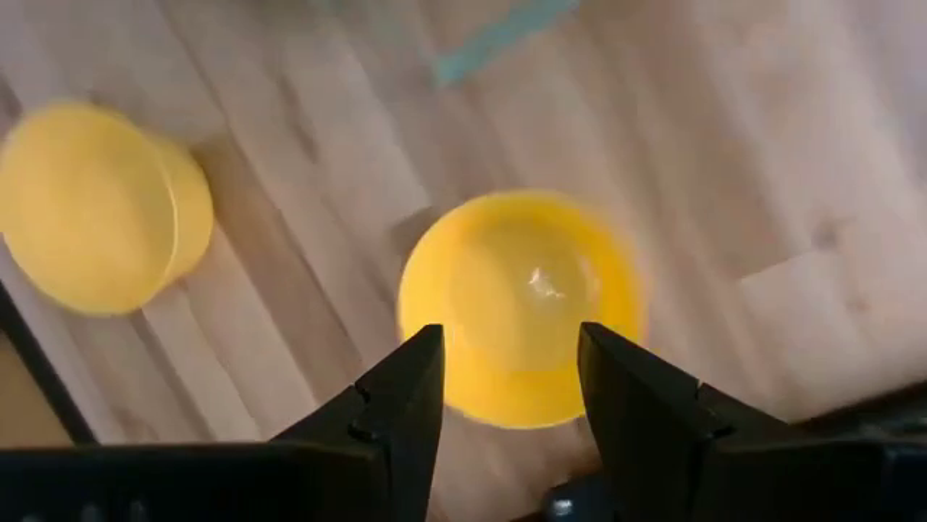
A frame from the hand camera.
What distance along the pointing axis separates the jaws from the yellow bowl near (x=519, y=268) in cm? Reply in plain English.
=> Along where the gripper points, the separation between its tips and the yellow bowl near (x=519, y=268) is 15.5 centimeters.
Do you need to move left to be aligned with the yellow bowl near (x=519, y=268)?
=> No.
